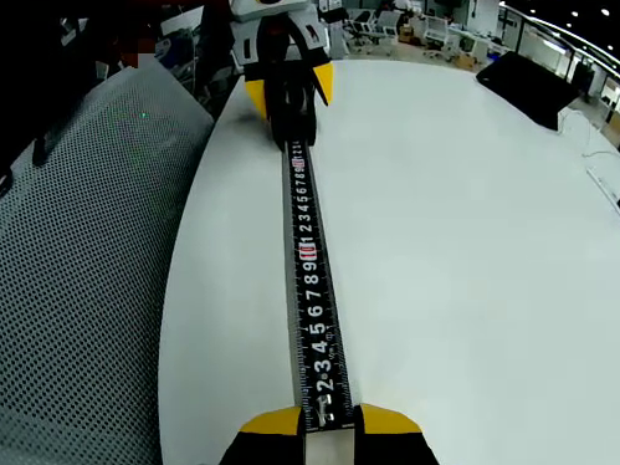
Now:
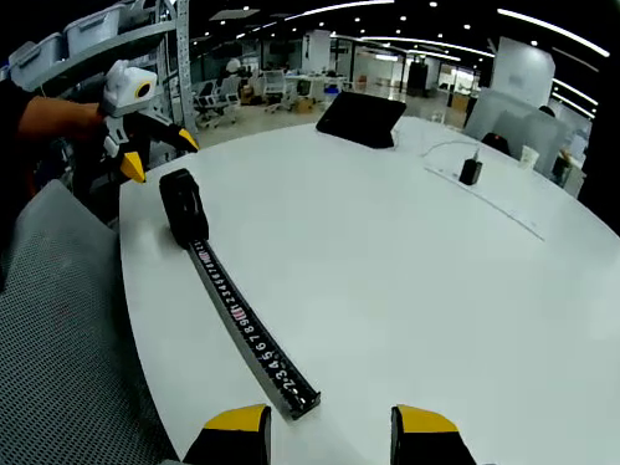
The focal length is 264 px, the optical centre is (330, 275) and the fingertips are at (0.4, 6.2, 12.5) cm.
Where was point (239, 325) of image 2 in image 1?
[300, 267]
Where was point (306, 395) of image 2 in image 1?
[338, 411]
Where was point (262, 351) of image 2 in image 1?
[314, 319]
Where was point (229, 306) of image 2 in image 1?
[299, 236]
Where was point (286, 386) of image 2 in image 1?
[320, 385]
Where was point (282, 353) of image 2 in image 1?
[338, 335]
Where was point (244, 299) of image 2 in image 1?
[323, 233]
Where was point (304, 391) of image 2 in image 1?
[340, 405]
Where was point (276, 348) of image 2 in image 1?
[334, 324]
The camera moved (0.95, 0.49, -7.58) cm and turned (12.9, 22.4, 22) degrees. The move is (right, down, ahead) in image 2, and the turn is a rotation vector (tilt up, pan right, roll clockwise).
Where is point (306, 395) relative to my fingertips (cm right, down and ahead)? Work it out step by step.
Same point in image 1: (338, 411)
Lens distortion: noticeable, but triangulation still works here
With the camera's turn undone = (338, 411) rotated by (-12.9, -22.4, -22) degrees = (301, 507)
Shift in y = 507 - 395 = 112 px
Pixels from centre = 507 - 275 = 232 px
Depth = (focal length * move down - pixels from centre * move ahead) / shift = (264 * 0.49 - 232 * (-7.58)) / 112 = (129.36 - (-1758.56)) / 112 = 1887.92 / 112 = 16.9 cm
Right of the camera: about -1.7 cm
Down from the camera: about 8.4 cm
Offset = (right, down, depth) - fingertips = (-1.7, 8.4, 16.9) - (0.4, 6.2, 12.5) = (-2.1, 2.2, 4.4) cm
Between the fingers? no
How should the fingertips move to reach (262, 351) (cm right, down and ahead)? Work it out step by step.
Same point in image 1: (314, 319)
Lens distortion: small
With the camera's turn undone = (314, 319) rotated by (-12.9, -22.4, -22) degrees = (234, 416)
Shift in y = 416 - 351 = 65 px
Pixels from centre = 416 - 275 = 141 px
Depth = (focal length * move down - pixels from centre * move ahead) / shift = (264 * 0.49 - 141 * (-7.58)) / 65 = (129.36 - (-1068.78)) / 65 = 1198.14 / 65 = 18.4 cm
Right of the camera: about -5.0 cm
Down from the camera: about 5.6 cm
Offset = (right, down, depth) - fingertips = (-5.0, 5.6, 18.4) - (0.4, 6.2, 12.5) = (-5.4, -0.6, 5.9) cm
Between the fingers? no
